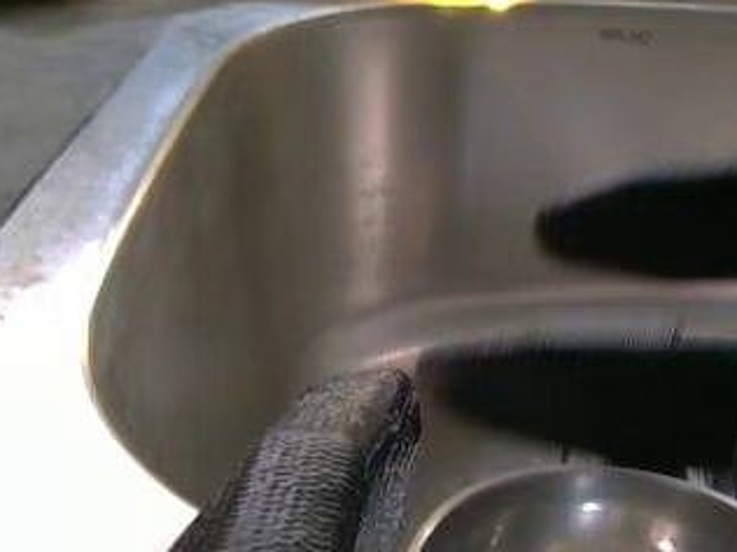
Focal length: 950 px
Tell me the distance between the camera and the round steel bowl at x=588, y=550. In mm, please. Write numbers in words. three hundred fifty millimetres
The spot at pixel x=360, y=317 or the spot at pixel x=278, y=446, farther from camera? the spot at pixel x=360, y=317
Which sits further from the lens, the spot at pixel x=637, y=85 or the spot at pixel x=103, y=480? the spot at pixel x=637, y=85
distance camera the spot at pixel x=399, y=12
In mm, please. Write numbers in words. four hundred ninety-three millimetres
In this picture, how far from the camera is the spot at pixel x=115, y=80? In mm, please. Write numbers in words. three hundred forty-seven millimetres
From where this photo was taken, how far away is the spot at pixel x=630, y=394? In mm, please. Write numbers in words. one hundred forty-seven millimetres
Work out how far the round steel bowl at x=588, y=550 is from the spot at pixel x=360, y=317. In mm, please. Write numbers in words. one hundred ninety-nine millimetres
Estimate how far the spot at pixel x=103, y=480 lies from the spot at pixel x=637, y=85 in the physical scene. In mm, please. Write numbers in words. four hundred fifty-one millimetres
